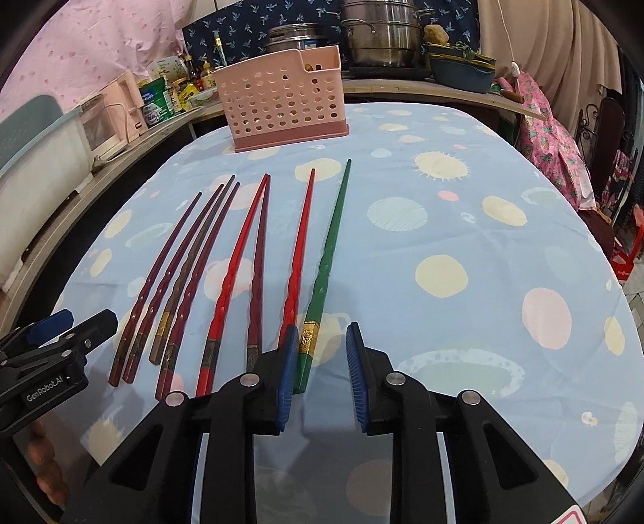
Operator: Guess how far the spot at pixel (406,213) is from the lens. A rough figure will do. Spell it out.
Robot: nineteen centimetres
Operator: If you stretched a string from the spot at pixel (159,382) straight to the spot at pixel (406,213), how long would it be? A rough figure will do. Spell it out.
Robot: twenty-two centimetres
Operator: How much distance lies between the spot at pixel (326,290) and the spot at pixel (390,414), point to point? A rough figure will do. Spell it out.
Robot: ten centimetres
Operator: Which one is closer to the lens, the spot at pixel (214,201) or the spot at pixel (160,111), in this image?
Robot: the spot at pixel (214,201)
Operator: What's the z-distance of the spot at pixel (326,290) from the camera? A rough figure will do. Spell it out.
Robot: fifteen centimetres
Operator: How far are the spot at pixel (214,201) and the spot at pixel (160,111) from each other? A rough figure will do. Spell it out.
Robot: seventy-eight centimetres
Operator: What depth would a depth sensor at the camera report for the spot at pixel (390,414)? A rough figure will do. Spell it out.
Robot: six centimetres
